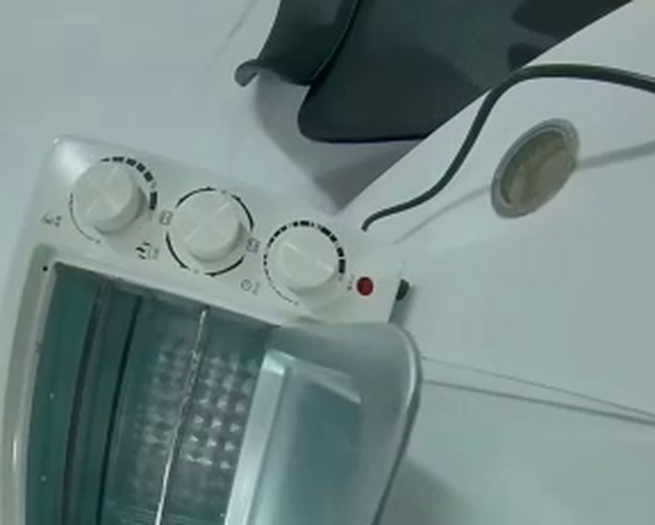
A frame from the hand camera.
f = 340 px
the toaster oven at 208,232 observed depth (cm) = 20
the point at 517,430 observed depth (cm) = 12
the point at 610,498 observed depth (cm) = 7
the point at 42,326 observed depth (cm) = 18
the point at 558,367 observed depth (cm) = 12
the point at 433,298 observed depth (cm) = 24
